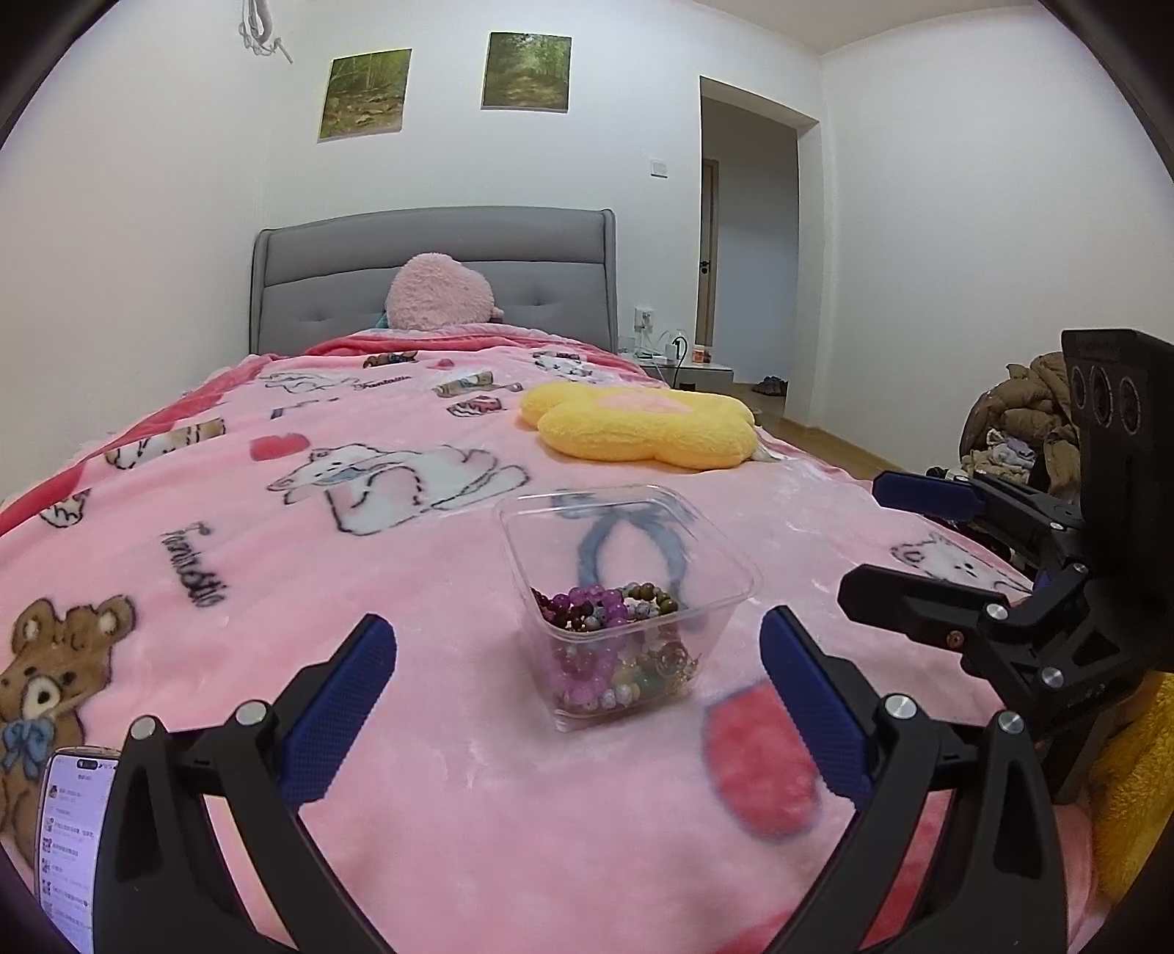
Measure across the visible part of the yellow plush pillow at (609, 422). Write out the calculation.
True span ~ 30.7 cm
Edge pixels: (521, 414), (757, 436)
Span in pixels = sqrt((757 - 521)**2 + (436 - 414)**2) = 237 px
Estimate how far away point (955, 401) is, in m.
1.49
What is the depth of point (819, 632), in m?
0.22
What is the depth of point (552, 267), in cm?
167.8
